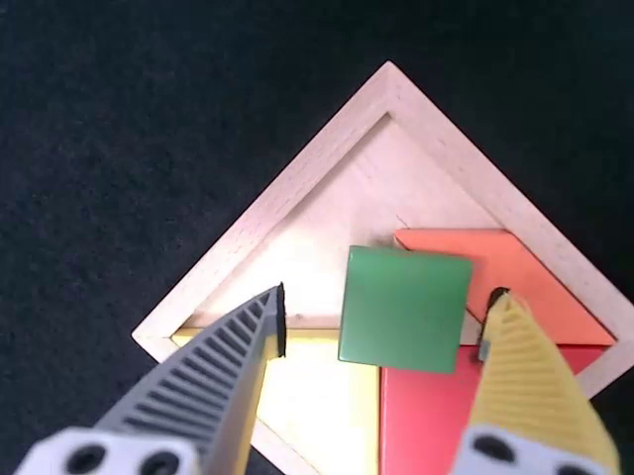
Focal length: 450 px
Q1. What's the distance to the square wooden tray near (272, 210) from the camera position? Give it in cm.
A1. About 13.9 centimetres.

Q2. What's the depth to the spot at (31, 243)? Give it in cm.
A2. About 15.2 centimetres.

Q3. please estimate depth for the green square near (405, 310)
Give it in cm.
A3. About 12.8 centimetres.

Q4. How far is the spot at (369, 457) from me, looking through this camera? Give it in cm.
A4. About 15.4 centimetres.

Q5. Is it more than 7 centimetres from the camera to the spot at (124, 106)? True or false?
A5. True.

